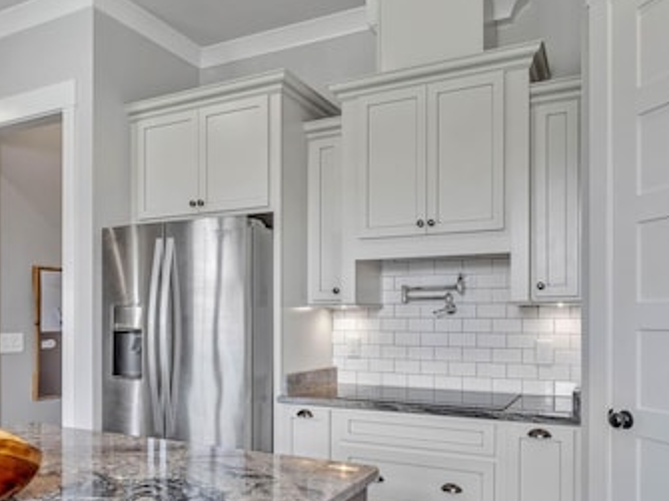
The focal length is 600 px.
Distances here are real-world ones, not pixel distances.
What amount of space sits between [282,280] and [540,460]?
4.59 ft

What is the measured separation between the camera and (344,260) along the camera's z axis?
118 inches

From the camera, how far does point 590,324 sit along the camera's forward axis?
2.15 metres

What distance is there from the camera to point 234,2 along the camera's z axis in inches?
136

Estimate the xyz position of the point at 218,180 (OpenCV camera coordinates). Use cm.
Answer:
(-59, -34, 311)

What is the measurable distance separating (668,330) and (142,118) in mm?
2715

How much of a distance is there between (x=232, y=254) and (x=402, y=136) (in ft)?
3.15

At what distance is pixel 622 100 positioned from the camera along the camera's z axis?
2139 millimetres

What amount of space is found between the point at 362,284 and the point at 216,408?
0.94 meters

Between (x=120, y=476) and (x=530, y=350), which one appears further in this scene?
(x=530, y=350)

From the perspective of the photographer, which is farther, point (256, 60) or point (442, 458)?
point (256, 60)

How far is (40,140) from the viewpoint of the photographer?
449cm

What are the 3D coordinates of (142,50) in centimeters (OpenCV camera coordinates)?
(-109, -111, 353)

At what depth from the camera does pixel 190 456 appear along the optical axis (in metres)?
1.42

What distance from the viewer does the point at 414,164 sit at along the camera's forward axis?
2.85 metres

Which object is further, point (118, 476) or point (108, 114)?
point (108, 114)

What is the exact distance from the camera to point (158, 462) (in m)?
1.36

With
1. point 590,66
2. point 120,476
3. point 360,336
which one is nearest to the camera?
point 120,476

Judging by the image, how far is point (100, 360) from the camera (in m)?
3.01

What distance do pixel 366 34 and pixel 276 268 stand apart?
1500mm

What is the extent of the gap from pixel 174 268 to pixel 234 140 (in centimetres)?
71

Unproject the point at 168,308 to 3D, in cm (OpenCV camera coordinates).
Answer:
(-81, 29, 289)

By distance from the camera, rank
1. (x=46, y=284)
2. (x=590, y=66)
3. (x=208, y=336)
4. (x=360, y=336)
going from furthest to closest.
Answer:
(x=46, y=284) > (x=360, y=336) > (x=208, y=336) > (x=590, y=66)
